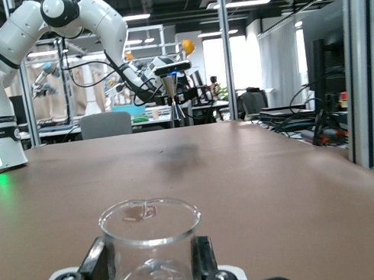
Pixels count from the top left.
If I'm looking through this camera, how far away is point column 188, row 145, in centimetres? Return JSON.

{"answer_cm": 108.4}

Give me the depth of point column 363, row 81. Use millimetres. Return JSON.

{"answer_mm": 541}

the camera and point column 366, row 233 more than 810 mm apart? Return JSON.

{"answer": false}

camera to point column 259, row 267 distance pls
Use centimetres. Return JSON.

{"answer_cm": 31.0}

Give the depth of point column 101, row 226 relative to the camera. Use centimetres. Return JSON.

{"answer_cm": 14.2}

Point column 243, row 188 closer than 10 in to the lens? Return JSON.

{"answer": false}

